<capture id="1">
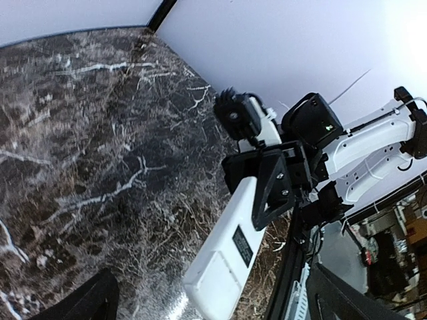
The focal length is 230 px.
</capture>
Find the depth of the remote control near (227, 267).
approx. 5.8 inches
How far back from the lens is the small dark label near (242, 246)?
approx. 6.7 inches
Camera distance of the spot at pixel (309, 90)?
approx. 24.4 inches
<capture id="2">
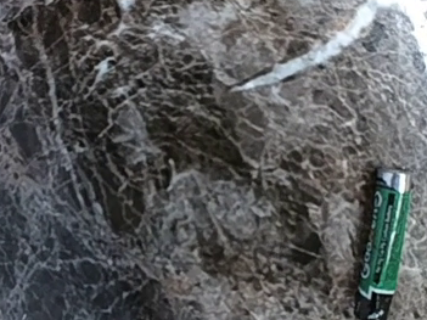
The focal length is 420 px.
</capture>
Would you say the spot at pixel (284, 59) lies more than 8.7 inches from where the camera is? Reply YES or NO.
NO
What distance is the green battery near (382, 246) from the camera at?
approx. 4.0 inches
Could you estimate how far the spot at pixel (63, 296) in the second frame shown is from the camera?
approx. 5.0 inches
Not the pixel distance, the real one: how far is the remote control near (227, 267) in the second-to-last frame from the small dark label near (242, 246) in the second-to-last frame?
approx. 1.1 inches
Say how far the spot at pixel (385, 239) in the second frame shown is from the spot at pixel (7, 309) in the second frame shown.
approx. 5.0 inches
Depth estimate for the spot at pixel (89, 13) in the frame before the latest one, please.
approx. 17.5 inches
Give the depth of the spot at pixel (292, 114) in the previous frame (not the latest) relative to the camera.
approx. 11.8 inches
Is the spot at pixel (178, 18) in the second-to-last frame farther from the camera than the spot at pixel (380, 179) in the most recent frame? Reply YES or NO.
YES
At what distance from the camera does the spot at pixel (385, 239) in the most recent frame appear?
approx. 3.9 inches
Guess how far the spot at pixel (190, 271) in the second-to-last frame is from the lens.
approx. 5.2 inches
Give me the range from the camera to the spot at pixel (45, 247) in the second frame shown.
approx. 4.9 inches
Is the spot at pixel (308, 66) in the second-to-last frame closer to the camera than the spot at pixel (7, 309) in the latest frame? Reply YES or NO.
NO
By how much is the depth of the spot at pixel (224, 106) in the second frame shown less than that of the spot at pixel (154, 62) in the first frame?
17.3 inches
